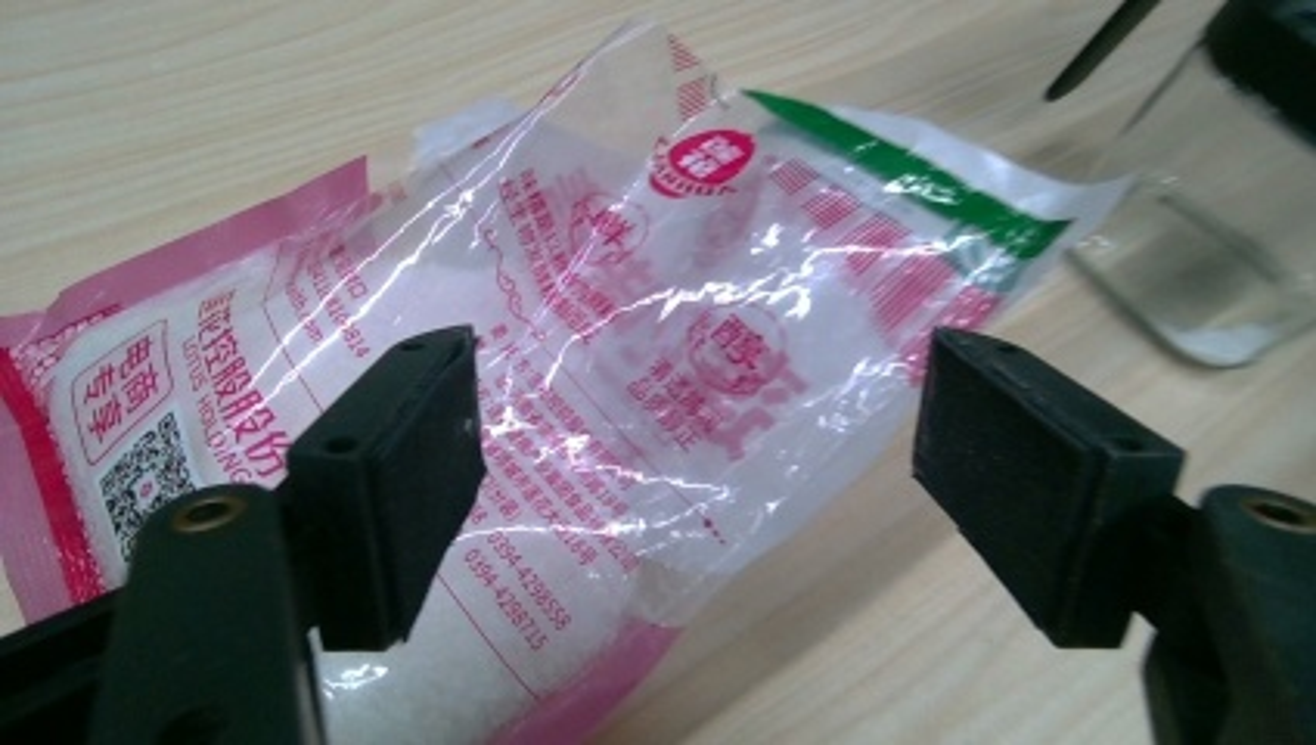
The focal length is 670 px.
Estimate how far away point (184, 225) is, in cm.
19.0
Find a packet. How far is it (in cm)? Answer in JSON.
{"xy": [699, 246], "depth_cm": 14.9}
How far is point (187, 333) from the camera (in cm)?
13.3
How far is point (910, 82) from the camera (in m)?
0.26
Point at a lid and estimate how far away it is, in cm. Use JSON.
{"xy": [1274, 76], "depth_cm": 15.0}
